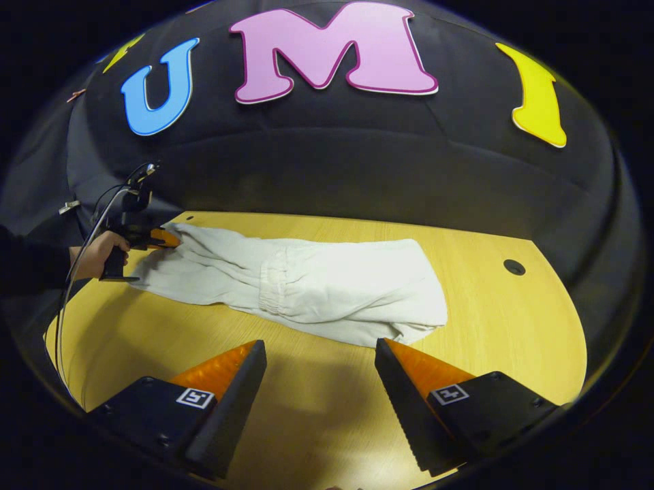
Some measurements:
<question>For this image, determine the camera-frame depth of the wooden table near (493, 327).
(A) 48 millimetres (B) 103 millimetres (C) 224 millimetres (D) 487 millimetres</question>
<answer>C</answer>
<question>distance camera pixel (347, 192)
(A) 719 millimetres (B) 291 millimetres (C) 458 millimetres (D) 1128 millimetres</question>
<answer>C</answer>
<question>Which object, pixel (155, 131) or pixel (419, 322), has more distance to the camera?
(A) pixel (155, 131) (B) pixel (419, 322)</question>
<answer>A</answer>
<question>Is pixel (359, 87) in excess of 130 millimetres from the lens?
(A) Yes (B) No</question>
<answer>A</answer>
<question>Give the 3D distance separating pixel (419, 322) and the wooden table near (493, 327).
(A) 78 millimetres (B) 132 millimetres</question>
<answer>B</answer>
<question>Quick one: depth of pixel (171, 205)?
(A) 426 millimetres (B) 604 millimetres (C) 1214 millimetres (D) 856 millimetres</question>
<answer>B</answer>
